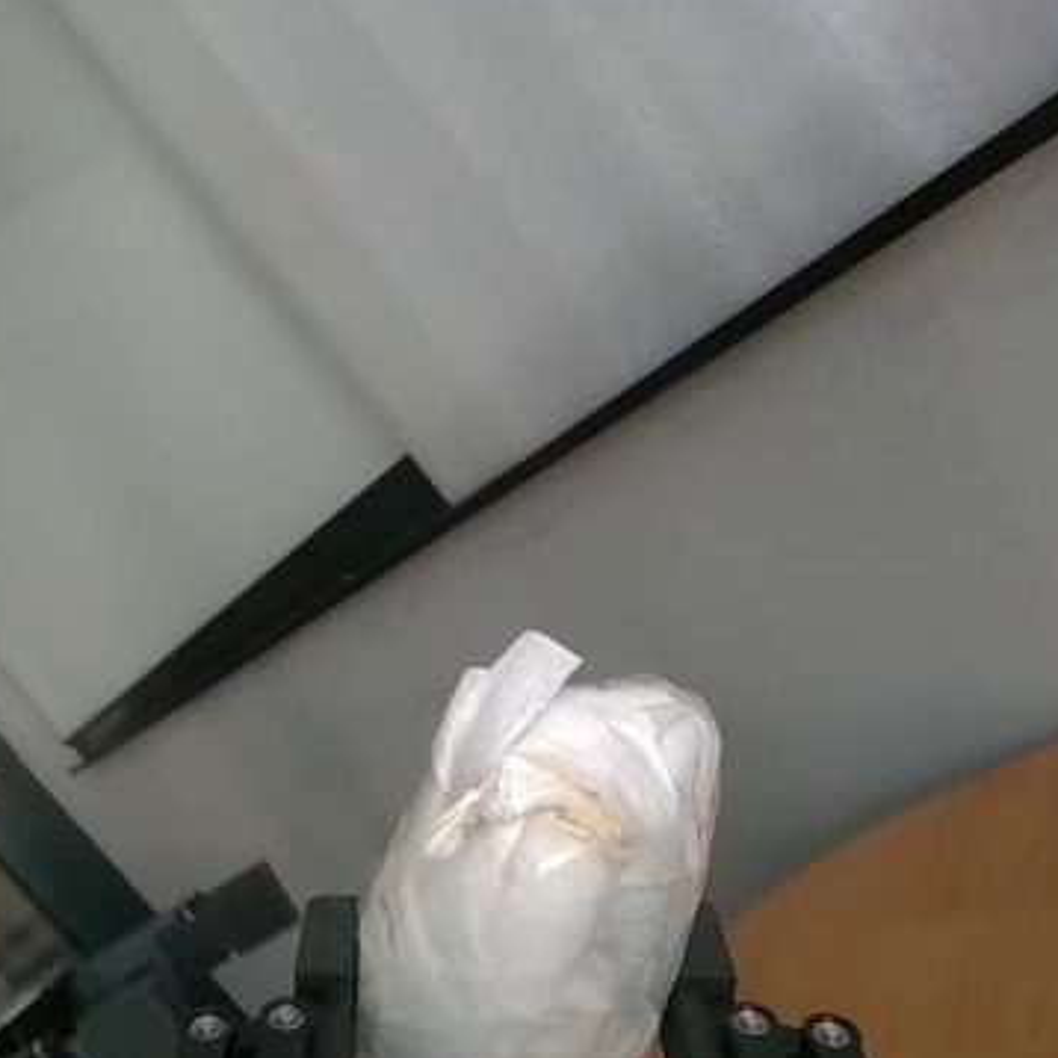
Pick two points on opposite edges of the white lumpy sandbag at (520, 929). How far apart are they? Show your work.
Real size ≈ 4.0 cm
Opposite edges: (377, 884), (673, 979)
Size in pixels = sqrt((673 - 377)^2 + (979 - 884)^2) = 311 px
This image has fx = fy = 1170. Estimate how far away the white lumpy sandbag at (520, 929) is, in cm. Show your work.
Distance from the camera = focal length * real size / size in pixels = 1170 * 4.0 / 311 = 15.0 cm
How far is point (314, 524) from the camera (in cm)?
94.8
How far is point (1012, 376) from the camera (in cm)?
46.6
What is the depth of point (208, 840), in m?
1.770
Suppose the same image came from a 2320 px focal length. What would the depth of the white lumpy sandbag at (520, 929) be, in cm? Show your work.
Distance from the camera = focal length * real size / size in pixels = 2320 * 4.0 / 311 = 29.8 cm
